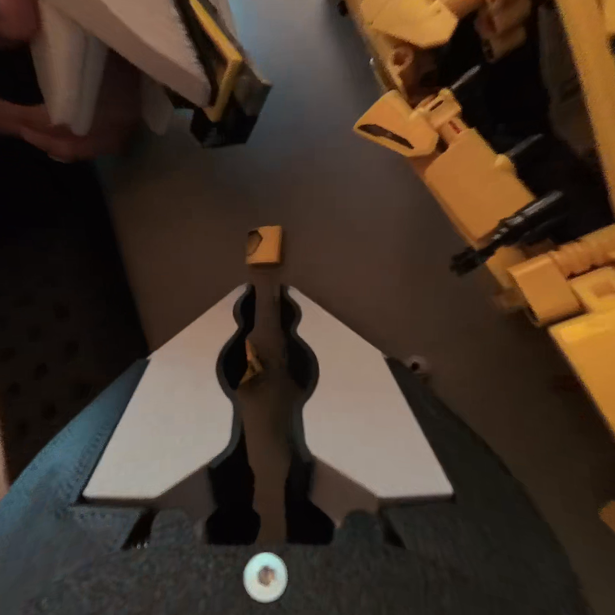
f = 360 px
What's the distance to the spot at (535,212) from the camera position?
Roughly 86 mm
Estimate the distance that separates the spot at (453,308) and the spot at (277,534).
Roughly 109 mm
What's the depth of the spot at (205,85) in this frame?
Roughly 88 mm
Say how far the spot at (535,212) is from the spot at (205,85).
Roughly 80 mm
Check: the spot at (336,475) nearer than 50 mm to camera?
Nope
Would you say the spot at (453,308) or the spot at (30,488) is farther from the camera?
The spot at (453,308)
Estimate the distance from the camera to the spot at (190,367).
Roughly 89 mm
